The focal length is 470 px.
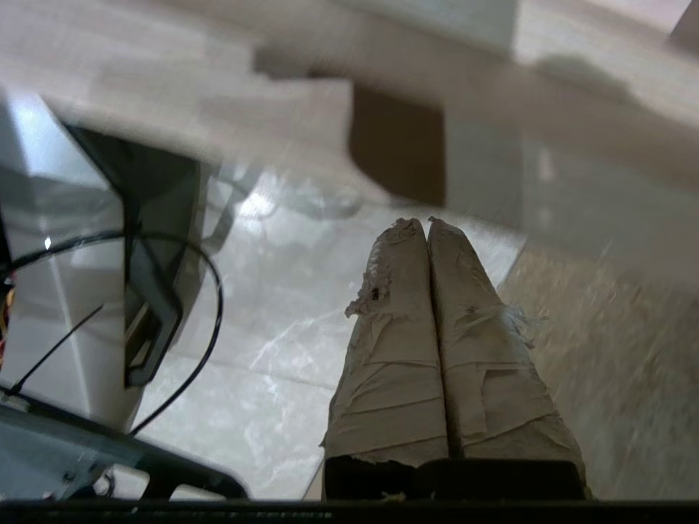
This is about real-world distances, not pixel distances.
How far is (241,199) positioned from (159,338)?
0.692 feet

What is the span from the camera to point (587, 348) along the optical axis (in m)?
0.46

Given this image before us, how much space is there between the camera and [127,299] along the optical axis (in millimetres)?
461

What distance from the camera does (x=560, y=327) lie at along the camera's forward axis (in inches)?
20.54

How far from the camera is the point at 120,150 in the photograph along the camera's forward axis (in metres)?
0.39

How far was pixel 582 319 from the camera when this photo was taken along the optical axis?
47.7 centimetres

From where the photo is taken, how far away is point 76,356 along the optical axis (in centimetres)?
47.7

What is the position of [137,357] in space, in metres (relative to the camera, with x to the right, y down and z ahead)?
(-0.230, 0.105, 0.528)

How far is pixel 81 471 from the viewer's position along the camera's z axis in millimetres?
282

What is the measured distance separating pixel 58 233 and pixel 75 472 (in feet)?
0.64

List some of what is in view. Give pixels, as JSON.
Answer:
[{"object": "floor", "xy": [266, 407]}]

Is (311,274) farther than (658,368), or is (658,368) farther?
(311,274)

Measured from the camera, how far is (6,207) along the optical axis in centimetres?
37.3

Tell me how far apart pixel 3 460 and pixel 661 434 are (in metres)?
0.44

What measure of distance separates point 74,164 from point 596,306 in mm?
474

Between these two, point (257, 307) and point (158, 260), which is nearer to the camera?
point (158, 260)

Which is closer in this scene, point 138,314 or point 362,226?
point 138,314

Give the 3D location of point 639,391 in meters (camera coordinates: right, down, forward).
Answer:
(0.241, 0.108, 0.368)
